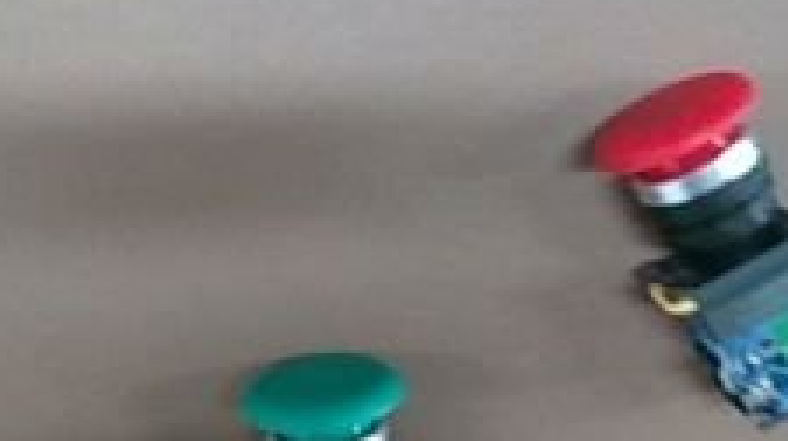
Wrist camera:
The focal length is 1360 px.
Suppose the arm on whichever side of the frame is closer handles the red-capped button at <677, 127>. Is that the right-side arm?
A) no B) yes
B
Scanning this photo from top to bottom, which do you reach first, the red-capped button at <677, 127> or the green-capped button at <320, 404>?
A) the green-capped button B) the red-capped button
B
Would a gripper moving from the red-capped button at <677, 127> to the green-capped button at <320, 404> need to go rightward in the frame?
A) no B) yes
A
